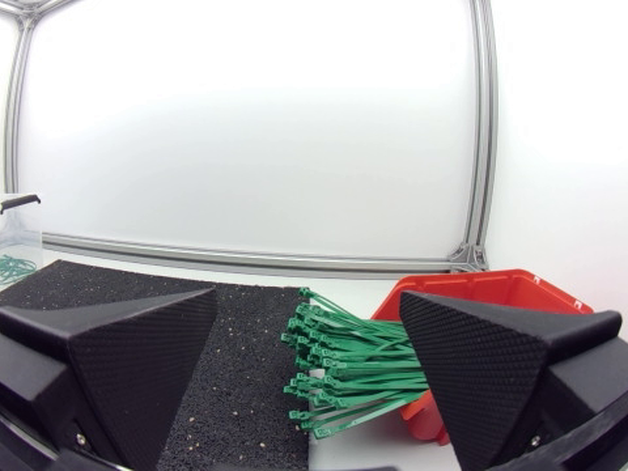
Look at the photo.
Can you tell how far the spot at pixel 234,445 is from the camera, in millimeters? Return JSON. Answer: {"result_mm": 205}
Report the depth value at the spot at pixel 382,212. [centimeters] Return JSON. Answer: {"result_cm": 62.9}
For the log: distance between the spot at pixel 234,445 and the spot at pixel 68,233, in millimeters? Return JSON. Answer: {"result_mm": 784}
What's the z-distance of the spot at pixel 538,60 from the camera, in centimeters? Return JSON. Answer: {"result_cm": 35.3}
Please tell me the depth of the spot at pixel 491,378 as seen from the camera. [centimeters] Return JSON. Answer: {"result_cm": 5.2}
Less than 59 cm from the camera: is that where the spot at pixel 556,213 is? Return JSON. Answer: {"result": true}
